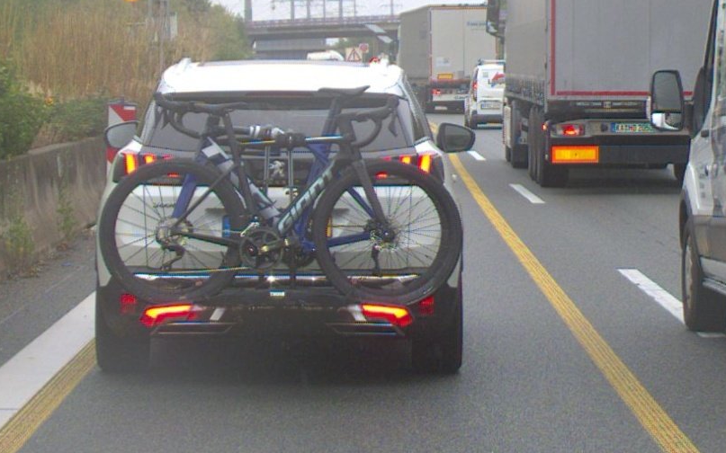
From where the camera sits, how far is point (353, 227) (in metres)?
14.4

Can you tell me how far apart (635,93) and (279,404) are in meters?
23.7

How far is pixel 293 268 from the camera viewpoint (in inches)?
543

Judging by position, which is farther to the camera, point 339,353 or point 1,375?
point 1,375

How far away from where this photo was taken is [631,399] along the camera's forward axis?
47.1 ft

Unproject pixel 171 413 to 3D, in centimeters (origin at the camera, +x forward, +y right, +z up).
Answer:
(1373, -85, -82)

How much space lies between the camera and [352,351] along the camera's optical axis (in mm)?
14996

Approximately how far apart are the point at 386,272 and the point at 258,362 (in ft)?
3.31

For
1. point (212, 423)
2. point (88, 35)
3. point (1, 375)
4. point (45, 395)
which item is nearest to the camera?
point (212, 423)

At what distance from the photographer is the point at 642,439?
505 inches

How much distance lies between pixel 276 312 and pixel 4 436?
1.51m

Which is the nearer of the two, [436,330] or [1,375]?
[436,330]

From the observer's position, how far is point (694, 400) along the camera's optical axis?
14420 millimetres

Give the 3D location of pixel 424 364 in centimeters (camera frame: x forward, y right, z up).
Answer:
(1378, 27, -61)

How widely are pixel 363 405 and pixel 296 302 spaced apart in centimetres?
63

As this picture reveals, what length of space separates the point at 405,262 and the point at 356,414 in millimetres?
901

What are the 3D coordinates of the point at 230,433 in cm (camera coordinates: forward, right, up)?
(1319, -56, -88)

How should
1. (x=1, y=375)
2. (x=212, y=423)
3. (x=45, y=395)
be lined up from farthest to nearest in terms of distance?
(x=1, y=375) → (x=45, y=395) → (x=212, y=423)

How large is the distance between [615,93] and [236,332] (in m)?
23.6

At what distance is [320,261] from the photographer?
14.0 m

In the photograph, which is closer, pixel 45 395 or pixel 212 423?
pixel 212 423

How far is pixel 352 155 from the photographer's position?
14.1 meters

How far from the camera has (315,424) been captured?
13.6 m
